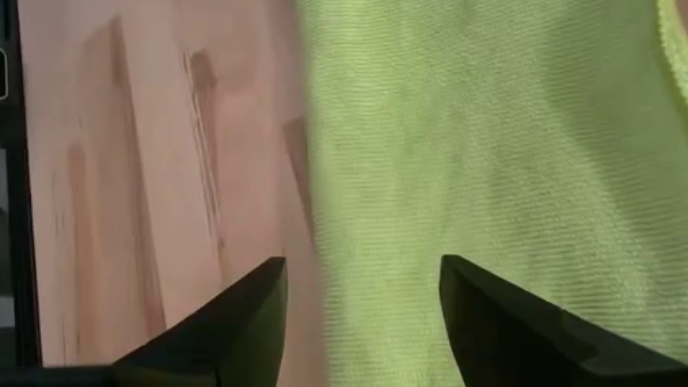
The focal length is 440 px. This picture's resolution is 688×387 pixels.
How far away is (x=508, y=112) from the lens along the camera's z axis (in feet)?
0.586

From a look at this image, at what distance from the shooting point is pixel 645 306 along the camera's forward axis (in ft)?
0.494

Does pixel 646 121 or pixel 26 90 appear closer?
pixel 646 121

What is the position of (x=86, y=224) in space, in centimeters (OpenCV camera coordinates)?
(-15.4, 1.9, 25.5)

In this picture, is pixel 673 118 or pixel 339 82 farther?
pixel 339 82

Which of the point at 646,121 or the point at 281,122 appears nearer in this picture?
the point at 646,121

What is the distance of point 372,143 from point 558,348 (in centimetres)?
13.4

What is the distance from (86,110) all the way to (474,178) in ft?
0.784

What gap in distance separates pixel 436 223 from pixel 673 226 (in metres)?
0.079

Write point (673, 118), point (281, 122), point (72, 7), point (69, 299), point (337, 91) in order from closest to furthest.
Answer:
point (673, 118) → point (337, 91) → point (281, 122) → point (69, 299) → point (72, 7)

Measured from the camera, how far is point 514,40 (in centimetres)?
18.3

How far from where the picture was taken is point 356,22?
202 mm

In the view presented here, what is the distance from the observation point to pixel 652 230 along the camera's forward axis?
0.155 metres

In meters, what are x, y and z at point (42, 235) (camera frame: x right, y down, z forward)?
(-0.190, 0.026, 0.266)

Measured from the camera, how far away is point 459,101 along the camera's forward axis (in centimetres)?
18.5

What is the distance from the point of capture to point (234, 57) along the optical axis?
9.23 inches

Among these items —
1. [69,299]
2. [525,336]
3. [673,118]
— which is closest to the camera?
[525,336]

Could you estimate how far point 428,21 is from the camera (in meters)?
0.195

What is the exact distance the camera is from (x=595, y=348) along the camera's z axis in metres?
0.063

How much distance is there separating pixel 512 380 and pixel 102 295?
236 millimetres

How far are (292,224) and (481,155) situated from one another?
8.9 centimetres

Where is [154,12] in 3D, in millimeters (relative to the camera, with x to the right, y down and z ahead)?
(-115, -109, 262)

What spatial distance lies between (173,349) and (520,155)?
150 millimetres
